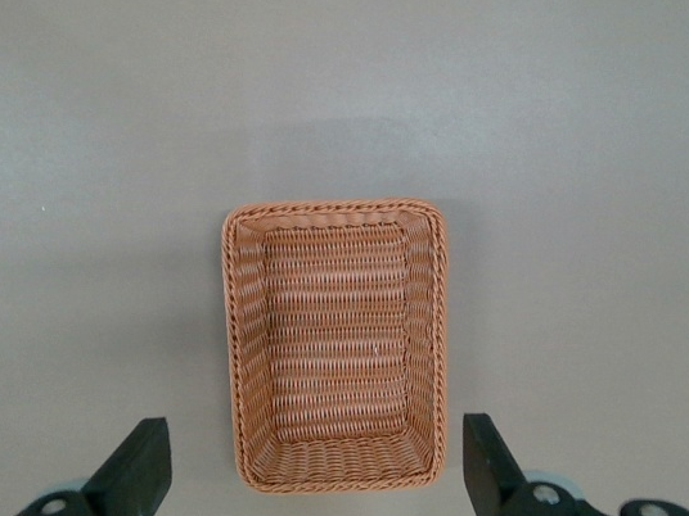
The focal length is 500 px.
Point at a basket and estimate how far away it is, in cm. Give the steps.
Location: (334, 283)
Edge pixels: (332, 202), (341, 489)
Span in pixels = sqrt((341 - 332)^2 + (489 - 202)^2) = 287 px
Physical span ≈ 33.0 cm
Distance = focal length * physical span / span in pixels = 500 * 33.0 / 287 = 57.5 cm
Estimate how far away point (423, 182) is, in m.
0.591
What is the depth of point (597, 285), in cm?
61.0
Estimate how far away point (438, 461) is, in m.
0.573
